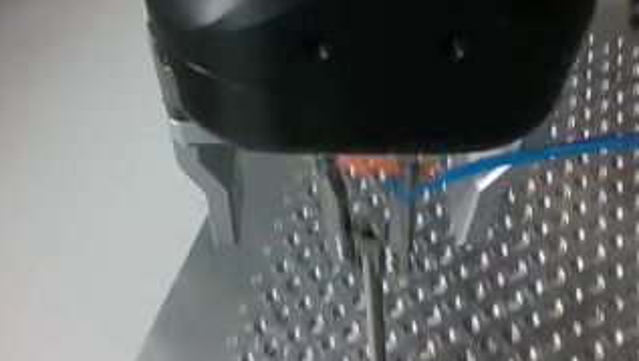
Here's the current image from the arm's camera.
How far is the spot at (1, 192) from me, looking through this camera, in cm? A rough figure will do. 141 centimeters
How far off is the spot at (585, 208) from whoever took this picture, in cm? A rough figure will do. 37 centimeters
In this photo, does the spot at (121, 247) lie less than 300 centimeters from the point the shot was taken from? yes
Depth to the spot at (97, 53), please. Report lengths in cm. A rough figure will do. 173 centimeters
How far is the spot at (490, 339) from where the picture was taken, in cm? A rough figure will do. 32 centimeters
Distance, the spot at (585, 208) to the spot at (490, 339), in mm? 106 millimeters
